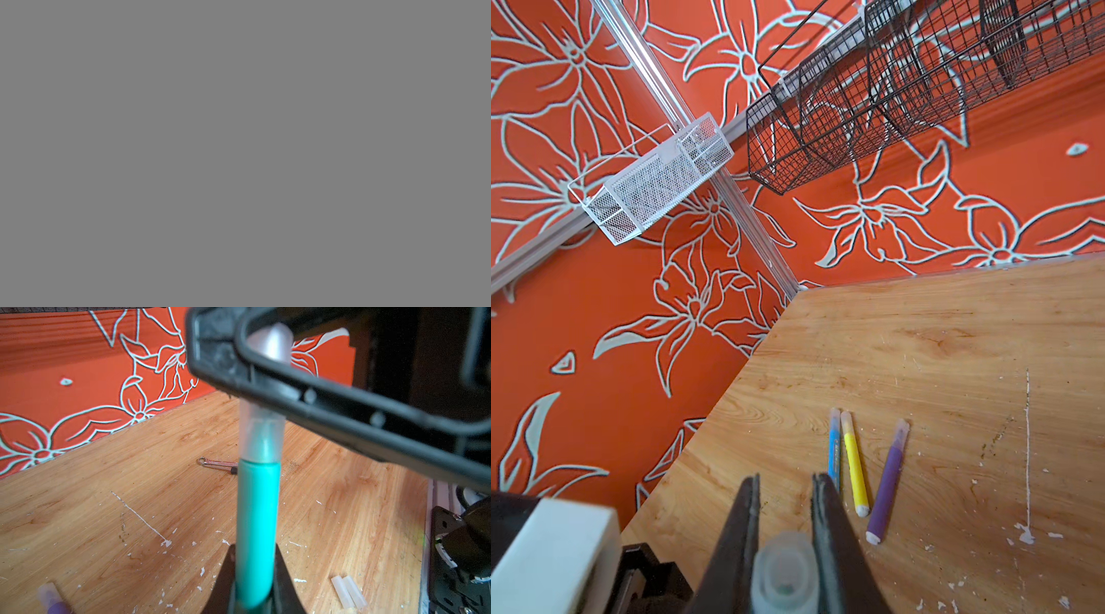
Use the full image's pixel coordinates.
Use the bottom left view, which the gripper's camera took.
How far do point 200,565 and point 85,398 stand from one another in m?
0.477

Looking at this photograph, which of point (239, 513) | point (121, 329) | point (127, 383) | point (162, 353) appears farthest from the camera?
point (162, 353)

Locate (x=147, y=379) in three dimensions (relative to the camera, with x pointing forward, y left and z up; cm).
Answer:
(52.3, 31.2, 21.3)

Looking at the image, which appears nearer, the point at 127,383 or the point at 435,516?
the point at 435,516

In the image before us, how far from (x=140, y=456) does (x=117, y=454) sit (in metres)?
0.061

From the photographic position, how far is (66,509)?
324 millimetres

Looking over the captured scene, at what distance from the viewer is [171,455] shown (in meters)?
0.436

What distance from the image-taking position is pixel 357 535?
1.047ft

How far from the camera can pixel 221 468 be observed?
0.415 m

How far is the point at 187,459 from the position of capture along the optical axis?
43.0 centimetres

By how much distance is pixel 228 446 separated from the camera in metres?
0.470

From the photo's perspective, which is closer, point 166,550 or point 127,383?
point 166,550

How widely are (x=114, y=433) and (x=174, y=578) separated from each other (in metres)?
0.417

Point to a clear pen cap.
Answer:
[261, 434]

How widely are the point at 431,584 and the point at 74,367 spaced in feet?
2.606

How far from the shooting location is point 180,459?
0.429 meters

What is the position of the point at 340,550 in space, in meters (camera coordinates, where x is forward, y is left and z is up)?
(0.299, -0.157, -0.156)

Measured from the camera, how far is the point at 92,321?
1.272ft

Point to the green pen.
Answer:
(256, 519)
